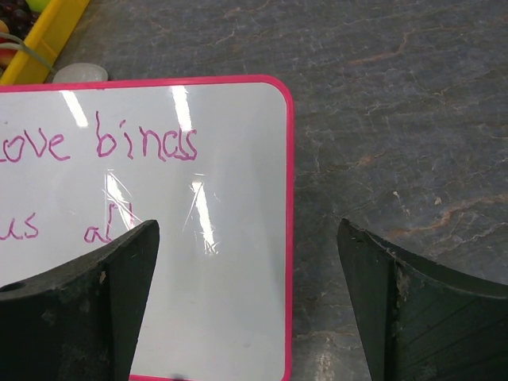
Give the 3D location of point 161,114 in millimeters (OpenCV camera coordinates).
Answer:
(-73, -62, 249)

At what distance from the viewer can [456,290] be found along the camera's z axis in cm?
6.4

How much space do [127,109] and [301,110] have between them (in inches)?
10.07

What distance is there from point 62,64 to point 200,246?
476 millimetres

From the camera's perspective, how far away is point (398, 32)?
0.477 m

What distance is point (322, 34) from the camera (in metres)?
0.493

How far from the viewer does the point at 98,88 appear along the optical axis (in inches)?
9.96

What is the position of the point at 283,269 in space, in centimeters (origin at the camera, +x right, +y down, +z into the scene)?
(2.5, 6.5, 25.8)

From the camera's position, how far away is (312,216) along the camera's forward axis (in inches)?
14.66

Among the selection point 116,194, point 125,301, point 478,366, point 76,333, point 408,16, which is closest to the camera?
point 478,366

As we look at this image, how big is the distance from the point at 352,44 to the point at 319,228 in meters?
0.303

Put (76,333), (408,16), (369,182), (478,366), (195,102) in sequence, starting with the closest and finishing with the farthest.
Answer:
(478,366)
(76,333)
(195,102)
(369,182)
(408,16)

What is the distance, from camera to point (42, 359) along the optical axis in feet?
0.222

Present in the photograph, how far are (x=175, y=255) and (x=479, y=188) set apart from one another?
1.162ft

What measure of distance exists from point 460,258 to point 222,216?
0.268 meters

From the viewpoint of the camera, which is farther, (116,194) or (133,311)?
(116,194)

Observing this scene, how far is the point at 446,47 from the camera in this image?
0.454m

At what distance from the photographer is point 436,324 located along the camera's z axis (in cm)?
7.0

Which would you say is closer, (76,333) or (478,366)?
(478,366)

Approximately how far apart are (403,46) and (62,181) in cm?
48.7

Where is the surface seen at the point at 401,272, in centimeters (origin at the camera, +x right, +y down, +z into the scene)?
(4.1, 2.3, 8.6)

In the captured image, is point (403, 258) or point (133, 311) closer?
point (403, 258)

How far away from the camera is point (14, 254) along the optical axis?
29.2 centimetres
